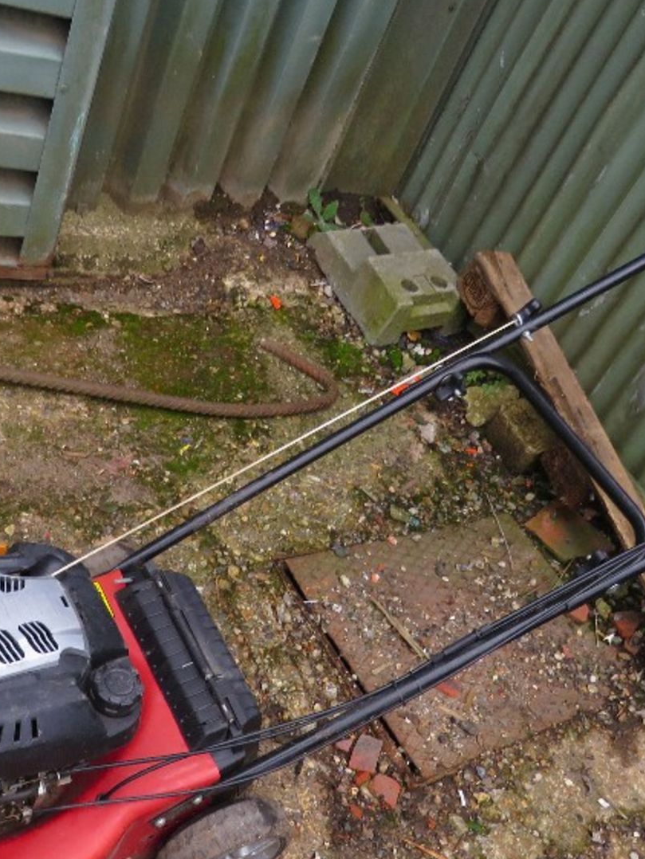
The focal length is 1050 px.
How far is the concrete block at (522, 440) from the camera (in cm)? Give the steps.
Edge pixels: (496, 410), (538, 460)
Physical size ≈ 22.8 cm
Size in pixels = sqrt((538 - 496)^2 + (460 - 410)^2) = 65 px
Depth = focal length * physical size / size in pixels = 1050 * 22.8 / 65 = 368.3 cm
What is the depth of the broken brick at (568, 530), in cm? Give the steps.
Edge pixels: (549, 504), (601, 555)
Physical size ≈ 24.7 cm
Size in pixels = sqrt((601 - 549)^2 + (555 - 504)^2) = 73 px
Depth = focal length * physical size / size in pixels = 1050 * 24.7 / 73 = 355.3 cm
